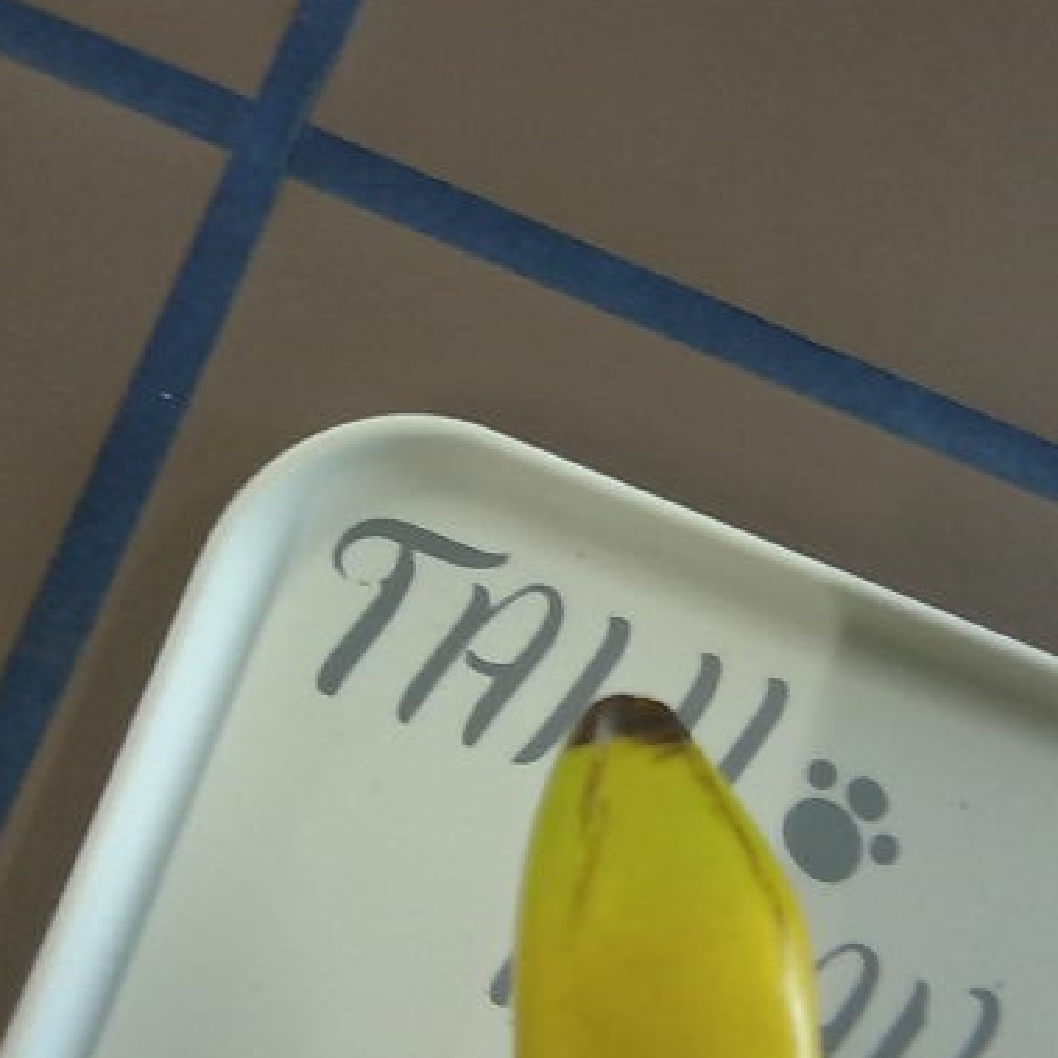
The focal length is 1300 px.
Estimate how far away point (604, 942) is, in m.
0.13
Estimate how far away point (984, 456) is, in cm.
22.6
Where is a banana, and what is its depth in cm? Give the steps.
Location: (662, 964)
Edges: (520, 921), (802, 921)
Apparent size = 802 - 520 = 282 px
Actual size: about 2.9 cm
Depth = focal length * actual size / apparent size = 1300 * 2.9 / 282 = 13.4 cm
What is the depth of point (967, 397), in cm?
22.7
